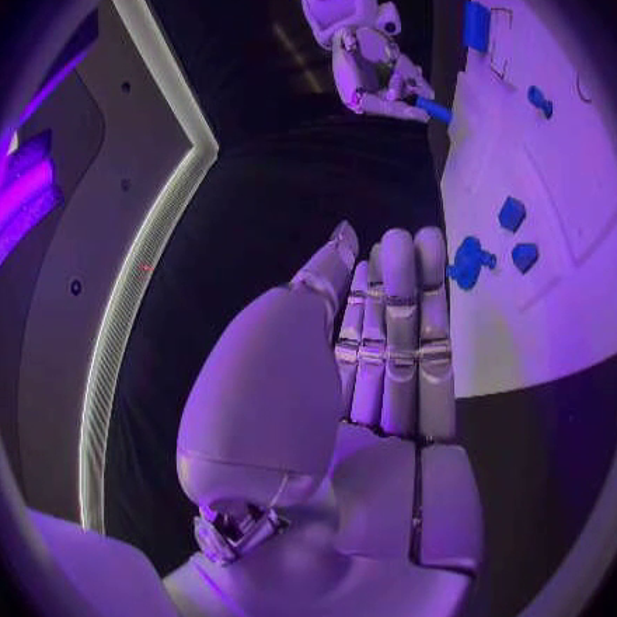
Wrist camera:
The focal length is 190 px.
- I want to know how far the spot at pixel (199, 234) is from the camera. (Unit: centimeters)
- 123.9cm
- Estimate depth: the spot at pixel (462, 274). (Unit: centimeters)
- 21.5cm
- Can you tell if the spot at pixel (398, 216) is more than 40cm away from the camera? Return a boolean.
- True
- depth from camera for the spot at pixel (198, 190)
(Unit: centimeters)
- 148.5cm
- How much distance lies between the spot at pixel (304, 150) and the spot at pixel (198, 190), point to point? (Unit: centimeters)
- 106.8cm
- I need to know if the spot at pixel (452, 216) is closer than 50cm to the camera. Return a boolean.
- True
